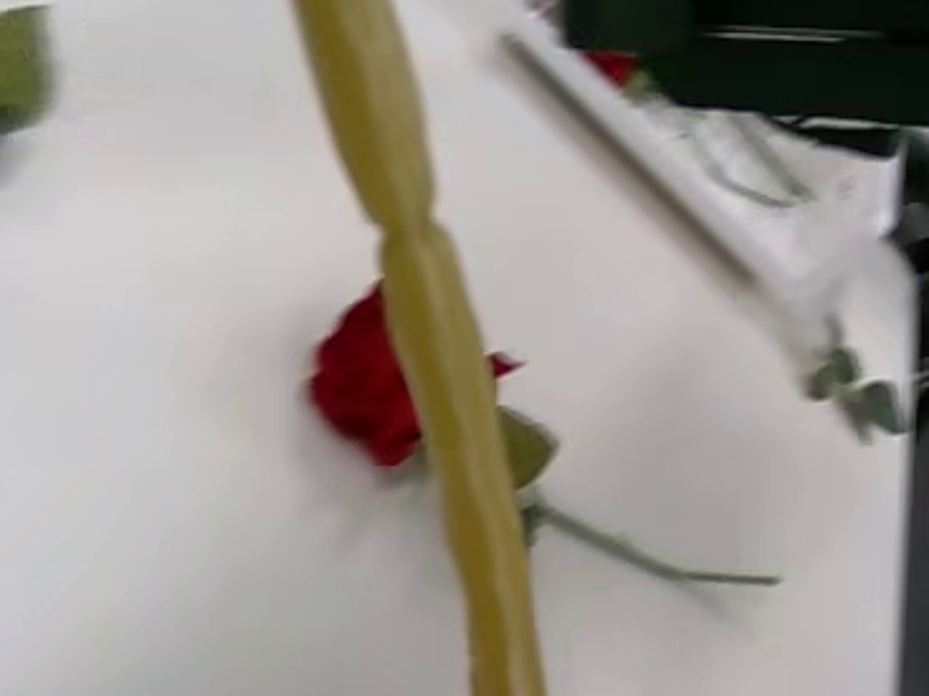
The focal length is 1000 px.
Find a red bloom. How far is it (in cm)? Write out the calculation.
Pixel: (358, 383)
Endpoints: (340, 323), (380, 467)
Span in the image = √((380 − 340)² + (467 − 323)²) = 149 px
Physical span ≈ 7.0 cm
Distance = focal length × physical span / span in the image = 1000 × 7.0 / 149 = 47.0 cm
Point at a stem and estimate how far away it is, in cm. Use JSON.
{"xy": [616, 547], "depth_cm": 56.3}
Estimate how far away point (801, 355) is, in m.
0.860
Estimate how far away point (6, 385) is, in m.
0.380
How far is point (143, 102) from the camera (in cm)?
50.8
